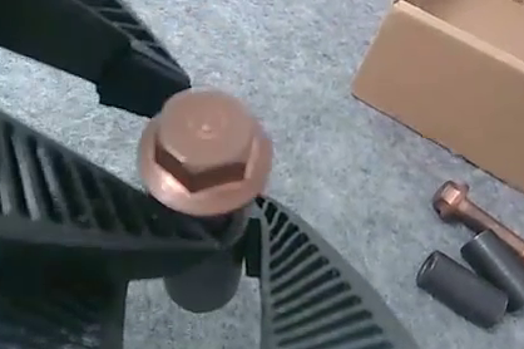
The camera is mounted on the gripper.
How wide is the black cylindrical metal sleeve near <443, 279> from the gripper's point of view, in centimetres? It's about 1.8cm across.
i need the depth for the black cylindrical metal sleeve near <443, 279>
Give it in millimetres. Roughly 244mm from the viewpoint.
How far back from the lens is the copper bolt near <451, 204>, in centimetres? It's roughly 27.3cm from the lens.
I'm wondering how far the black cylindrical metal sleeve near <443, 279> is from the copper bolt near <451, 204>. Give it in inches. Somewhere around 1.7in.
